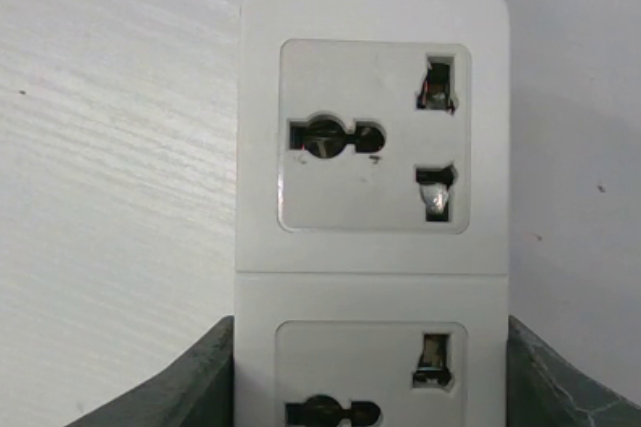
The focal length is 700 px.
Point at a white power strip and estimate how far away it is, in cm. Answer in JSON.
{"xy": [371, 264], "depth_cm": 12.2}
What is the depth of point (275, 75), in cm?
12.2
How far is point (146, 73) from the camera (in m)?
0.18
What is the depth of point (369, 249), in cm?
12.2
